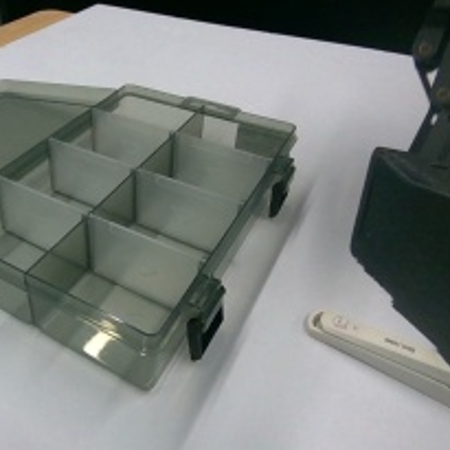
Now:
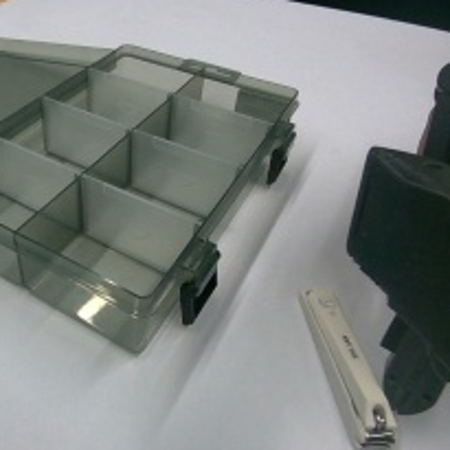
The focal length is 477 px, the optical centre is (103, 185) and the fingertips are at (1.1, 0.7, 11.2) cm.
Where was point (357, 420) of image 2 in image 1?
out of view
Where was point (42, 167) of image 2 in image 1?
[49, 207]
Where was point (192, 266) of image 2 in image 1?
[198, 302]
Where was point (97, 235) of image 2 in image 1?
[105, 273]
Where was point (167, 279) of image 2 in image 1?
[174, 316]
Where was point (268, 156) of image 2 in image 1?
[269, 191]
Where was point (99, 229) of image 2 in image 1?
[107, 267]
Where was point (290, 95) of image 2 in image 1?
[288, 130]
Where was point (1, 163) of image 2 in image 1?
[9, 203]
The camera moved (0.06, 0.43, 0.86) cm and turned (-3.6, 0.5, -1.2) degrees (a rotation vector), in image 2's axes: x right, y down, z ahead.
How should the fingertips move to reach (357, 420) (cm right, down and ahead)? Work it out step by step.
Match in image 1: out of view, so can't triangulate
Estimated depth ≈ 17.7 cm
Right of the camera = (x - centre x) × depth / focal length = (357 - 103) × 17.7 / 477 = 9.4 cm
Down from the camera = (y - centre y) × depth / focal length = (420 - 185) × 17.7 / 477 = 8.7 cm
Offset = (right, down, depth) - fingertips = (9.4, 8.7, 17.7) - (1.1, 0.7, 11.2) = (8.3, 8.0, 6.5) cm
Between the fingers? no
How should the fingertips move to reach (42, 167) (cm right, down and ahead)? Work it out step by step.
Match in image 1: (49, 207)
Lens distortion: small
With the camera's turn undone = (49, 207) rotated by (3.6, -0.5, 1.2) degrees = (45, 176)
Disparity in y = 176 - 167 = 9 px, too small to triangulate
Estimated depth ≈ 24.4 cm
Right of the camera = (x - centre x) × depth / focal length = (42 - 103) × 24.4 / 477 = -3.1 cm
Down from the camera = (y - centre y) × depth / focal length = (167 - 185) × 24.4 / 477 = -0.9 cm
Offset = (right, down, depth) - fingertips = (-3.1, -0.9, 24.4) - (1.1, 0.7, 11.2) = (-4.2, -1.6, 13.2) cm
Between the fingers? no
